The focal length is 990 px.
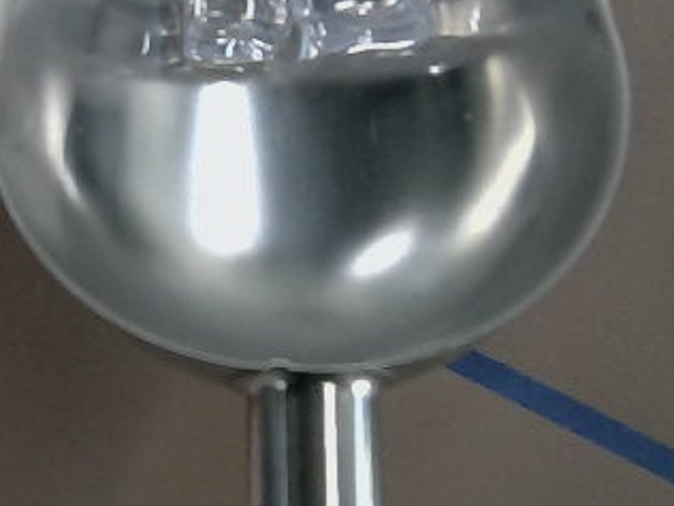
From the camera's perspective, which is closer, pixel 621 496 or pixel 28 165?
pixel 28 165

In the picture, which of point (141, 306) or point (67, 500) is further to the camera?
point (67, 500)

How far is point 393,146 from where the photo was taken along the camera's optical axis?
0.139 metres

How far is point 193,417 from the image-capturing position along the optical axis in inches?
12.84

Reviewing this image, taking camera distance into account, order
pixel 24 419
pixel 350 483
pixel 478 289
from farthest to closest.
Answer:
1. pixel 24 419
2. pixel 478 289
3. pixel 350 483

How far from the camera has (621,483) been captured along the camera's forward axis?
13.11 inches

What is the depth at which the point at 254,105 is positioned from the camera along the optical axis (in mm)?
141

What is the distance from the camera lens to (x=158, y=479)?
1.067 feet

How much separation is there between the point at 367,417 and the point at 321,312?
0.015 metres

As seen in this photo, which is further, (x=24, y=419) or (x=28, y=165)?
(x=24, y=419)

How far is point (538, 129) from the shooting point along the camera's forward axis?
0.494ft

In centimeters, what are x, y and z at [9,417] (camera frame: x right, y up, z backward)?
(-10.9, -5.5, -32.3)

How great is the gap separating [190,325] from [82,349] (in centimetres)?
20.4

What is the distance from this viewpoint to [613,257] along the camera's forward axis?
333 millimetres

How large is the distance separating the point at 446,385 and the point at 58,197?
0.213 m

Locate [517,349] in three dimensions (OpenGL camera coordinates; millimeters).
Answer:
(58, -31, -331)

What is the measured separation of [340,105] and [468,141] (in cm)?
1.9

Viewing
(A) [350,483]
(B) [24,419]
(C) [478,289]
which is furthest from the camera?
(B) [24,419]

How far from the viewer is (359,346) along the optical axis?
0.132 m

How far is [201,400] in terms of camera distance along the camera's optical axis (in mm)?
326

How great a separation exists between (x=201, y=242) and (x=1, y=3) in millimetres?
227

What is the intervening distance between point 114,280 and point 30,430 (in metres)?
0.209

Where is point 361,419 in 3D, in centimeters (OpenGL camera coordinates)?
(0.3, -2.1, -12.5)
